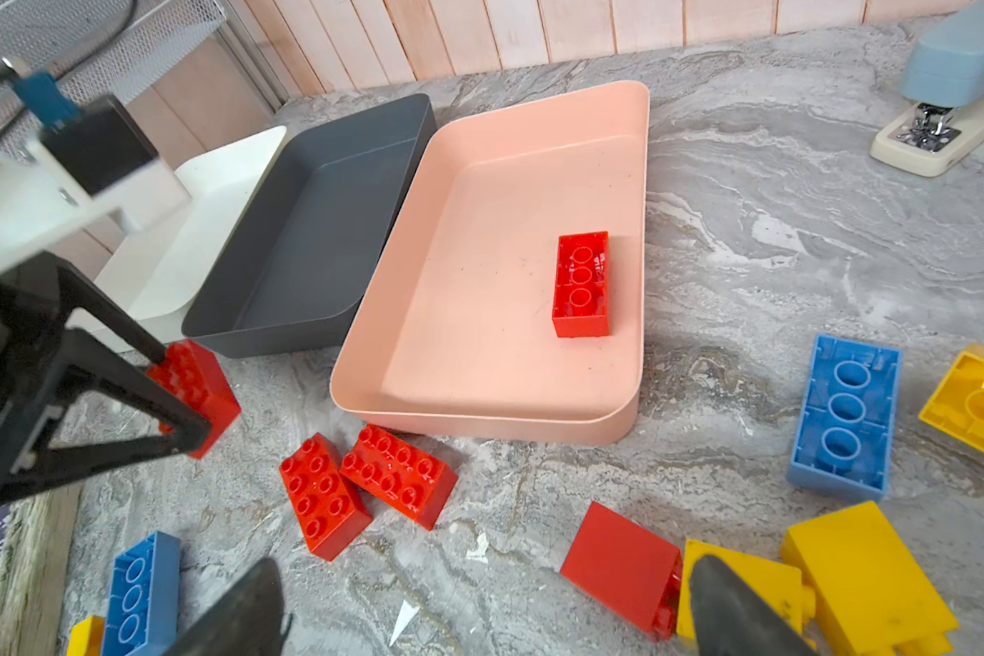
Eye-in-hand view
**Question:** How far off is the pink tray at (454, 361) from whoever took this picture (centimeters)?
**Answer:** 32.0 cm or so.

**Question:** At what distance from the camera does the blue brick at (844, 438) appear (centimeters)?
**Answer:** Close to 20.0 cm.

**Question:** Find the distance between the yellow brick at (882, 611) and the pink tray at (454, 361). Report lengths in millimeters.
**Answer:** I get 231 mm.

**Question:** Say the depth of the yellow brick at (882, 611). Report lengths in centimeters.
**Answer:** The depth is 15.8 cm.

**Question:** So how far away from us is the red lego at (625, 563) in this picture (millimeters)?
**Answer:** That's 192 mm.

